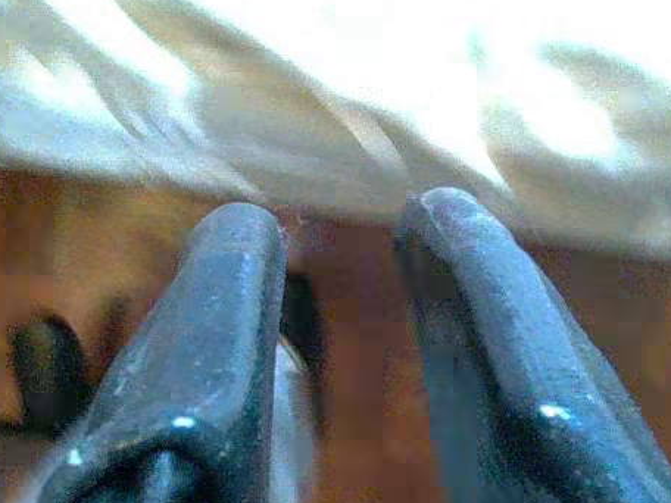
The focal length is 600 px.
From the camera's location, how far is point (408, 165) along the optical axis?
0.259 metres

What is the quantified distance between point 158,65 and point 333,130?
0.076 metres

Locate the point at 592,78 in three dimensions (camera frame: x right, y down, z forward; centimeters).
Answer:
(9.9, -6.7, 23.0)

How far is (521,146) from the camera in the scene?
244 millimetres

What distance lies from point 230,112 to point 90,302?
20.63 inches

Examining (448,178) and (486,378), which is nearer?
(486,378)

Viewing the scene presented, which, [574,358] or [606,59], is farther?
[606,59]

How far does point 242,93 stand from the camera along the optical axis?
0.245 meters

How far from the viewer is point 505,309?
0.209 ft

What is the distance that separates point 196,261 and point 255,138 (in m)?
0.198

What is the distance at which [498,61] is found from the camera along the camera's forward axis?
0.230m

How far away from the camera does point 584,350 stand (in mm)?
62

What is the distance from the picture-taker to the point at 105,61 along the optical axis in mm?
243

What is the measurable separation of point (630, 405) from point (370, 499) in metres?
0.664

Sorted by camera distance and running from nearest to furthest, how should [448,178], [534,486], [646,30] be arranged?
[534,486] < [646,30] < [448,178]

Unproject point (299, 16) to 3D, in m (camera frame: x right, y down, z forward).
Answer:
(-0.014, -0.087, 0.222)

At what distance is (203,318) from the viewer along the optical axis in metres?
0.063

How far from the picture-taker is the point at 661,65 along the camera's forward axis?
22.3 cm

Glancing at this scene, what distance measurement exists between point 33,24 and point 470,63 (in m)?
0.176

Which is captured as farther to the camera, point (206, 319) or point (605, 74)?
point (605, 74)

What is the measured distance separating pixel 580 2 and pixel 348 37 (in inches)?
3.43

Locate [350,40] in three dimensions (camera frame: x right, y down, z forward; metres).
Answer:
(0.005, -0.079, 0.224)

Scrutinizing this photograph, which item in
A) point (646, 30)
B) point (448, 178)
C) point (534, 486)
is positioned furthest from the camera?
point (448, 178)
